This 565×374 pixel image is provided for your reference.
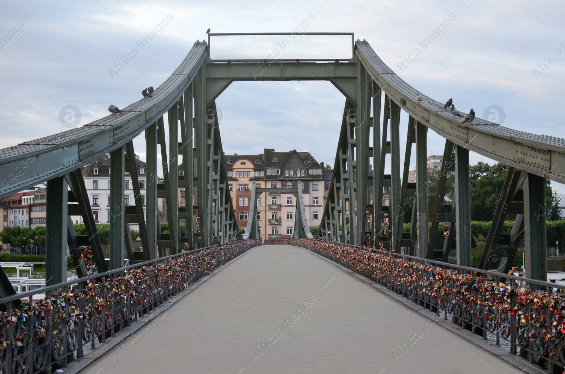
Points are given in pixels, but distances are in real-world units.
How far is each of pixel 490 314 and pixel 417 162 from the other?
4.70m

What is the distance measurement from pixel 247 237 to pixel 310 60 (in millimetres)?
30860

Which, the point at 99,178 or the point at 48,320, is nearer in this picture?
the point at 48,320

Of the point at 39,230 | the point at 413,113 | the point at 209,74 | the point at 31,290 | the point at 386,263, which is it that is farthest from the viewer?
the point at 39,230

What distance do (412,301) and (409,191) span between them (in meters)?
2.77

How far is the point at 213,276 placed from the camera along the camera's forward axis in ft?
61.0

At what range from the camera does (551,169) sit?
5930mm

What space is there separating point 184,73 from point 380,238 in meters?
7.04

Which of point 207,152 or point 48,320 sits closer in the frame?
point 48,320

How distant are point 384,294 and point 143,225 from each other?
5.34 metres

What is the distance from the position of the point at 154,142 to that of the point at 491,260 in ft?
23.0

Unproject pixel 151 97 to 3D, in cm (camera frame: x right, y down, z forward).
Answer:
(-272, -186, 1277)

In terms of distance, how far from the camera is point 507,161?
6.93 m

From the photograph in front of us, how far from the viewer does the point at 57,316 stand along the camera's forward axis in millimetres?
5965

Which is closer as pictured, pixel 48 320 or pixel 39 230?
pixel 48 320

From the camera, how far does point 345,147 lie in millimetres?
24656

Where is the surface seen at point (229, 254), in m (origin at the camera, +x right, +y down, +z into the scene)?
(-2.36, 2.98, 27.12)

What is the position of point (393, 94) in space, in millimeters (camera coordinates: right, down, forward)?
(2549, -2126, 14172)

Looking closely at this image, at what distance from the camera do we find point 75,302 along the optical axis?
6.46 metres

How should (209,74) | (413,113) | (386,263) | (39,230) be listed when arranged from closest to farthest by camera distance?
(413,113) → (386,263) → (209,74) → (39,230)

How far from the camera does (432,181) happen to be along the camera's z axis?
6975 cm

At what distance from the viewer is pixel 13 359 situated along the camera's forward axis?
498cm

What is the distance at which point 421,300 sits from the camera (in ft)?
35.9
